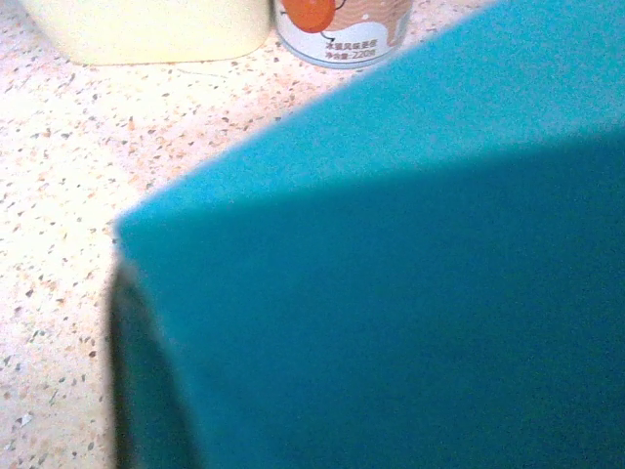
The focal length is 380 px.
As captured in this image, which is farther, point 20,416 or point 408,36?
point 408,36

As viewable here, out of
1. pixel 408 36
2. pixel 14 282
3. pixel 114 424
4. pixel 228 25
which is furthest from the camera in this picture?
pixel 408 36

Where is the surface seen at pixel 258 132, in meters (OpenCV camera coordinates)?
(-0.026, -0.048, 0.182)

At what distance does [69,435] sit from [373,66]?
20.7 cm

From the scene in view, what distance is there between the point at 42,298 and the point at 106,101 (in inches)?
4.03

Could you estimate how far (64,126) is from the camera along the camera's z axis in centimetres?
18.5

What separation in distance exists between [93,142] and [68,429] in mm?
124

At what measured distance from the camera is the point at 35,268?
0.153 m

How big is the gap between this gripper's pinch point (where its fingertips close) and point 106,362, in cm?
8.9

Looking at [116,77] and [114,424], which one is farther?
[116,77]

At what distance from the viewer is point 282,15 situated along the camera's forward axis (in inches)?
7.42

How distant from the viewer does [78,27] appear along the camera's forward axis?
0.180m

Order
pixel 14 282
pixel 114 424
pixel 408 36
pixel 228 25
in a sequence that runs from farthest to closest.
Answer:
pixel 408 36 → pixel 228 25 → pixel 14 282 → pixel 114 424

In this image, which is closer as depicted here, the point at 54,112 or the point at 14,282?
the point at 14,282

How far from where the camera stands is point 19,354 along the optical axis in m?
0.139

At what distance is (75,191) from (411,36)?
0.621 ft

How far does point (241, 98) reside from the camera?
19.1 centimetres

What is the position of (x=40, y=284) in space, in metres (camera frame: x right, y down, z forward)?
(-0.109, 0.020, 0.150)

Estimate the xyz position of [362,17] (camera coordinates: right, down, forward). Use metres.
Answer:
(0.023, -0.100, 0.174)

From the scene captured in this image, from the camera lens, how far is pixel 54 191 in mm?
169

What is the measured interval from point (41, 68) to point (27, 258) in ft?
0.368

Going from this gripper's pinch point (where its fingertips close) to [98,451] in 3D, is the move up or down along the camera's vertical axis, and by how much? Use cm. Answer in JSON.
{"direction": "down", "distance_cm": 3.8}

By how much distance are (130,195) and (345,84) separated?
117 millimetres

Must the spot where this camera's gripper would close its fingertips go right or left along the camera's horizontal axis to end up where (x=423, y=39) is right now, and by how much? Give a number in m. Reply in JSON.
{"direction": "right", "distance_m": 0.060}

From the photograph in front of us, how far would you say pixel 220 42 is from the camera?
19.3 centimetres

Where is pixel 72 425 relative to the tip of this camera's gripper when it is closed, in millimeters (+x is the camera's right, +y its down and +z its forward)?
(-83, 31, 36)

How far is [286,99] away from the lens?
19.0cm
